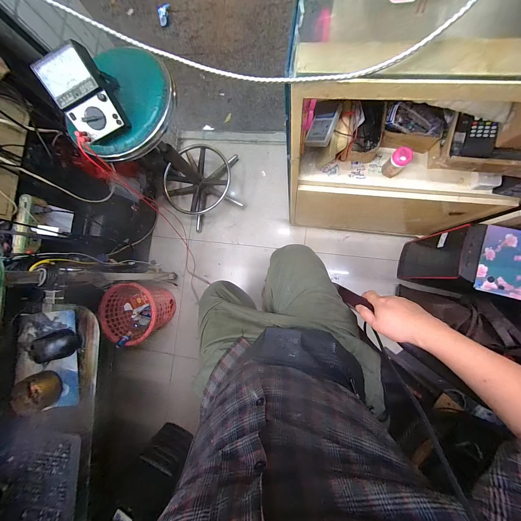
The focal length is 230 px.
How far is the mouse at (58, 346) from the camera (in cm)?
53.5
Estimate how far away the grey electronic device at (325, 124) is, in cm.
57.0
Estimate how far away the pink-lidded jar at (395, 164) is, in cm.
57.6
